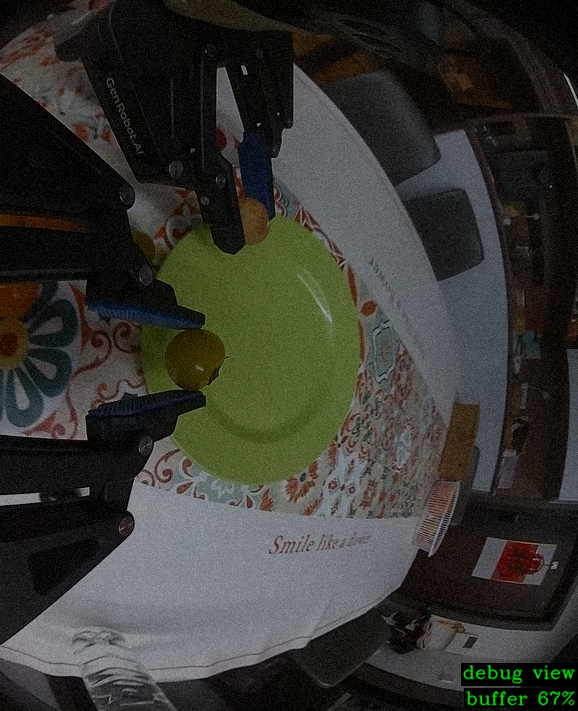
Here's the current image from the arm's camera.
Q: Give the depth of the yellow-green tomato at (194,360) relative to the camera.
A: 11.4 centimeters
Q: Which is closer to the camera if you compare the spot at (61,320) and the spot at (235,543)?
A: the spot at (61,320)
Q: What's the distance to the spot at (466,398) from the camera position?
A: 151.8 centimeters
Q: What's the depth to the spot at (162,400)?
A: 9.2 centimeters
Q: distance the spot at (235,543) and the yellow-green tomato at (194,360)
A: 19.0 centimeters
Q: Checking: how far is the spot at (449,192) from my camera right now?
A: 69.0 centimeters
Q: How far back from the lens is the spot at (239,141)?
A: 19.9 centimeters
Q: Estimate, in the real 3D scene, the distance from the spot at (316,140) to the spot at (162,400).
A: 37.2 centimeters
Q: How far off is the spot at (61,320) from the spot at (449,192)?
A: 110.9 centimeters
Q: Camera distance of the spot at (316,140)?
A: 27.7 centimeters
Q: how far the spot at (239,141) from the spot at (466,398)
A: 195.1 centimeters
